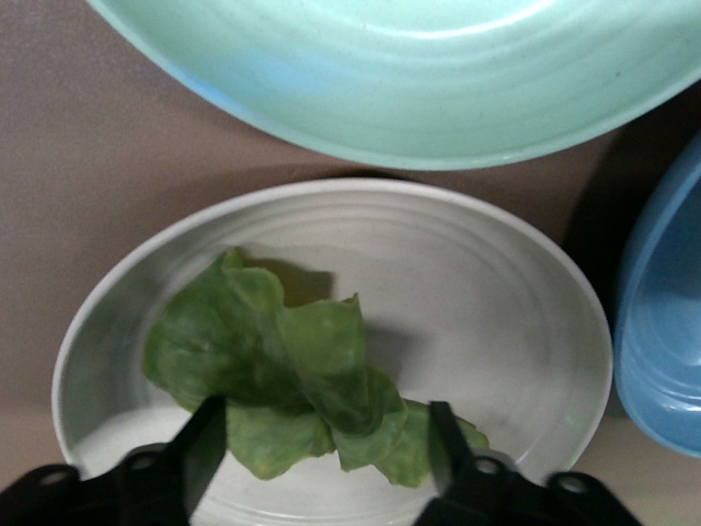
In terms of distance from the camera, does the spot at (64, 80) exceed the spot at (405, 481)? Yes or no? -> no
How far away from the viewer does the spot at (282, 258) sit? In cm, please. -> 13.7 centimeters from the camera.
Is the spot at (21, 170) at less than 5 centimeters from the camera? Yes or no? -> no
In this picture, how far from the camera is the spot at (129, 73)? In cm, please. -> Depth: 11.4 centimeters.
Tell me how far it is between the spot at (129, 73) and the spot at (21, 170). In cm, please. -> My estimate is 4.5 centimeters.
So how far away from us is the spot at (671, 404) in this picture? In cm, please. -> 18.2 centimeters from the camera.
